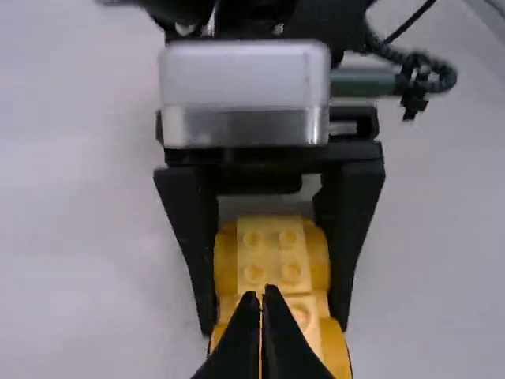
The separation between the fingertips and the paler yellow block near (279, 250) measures 5 cm.
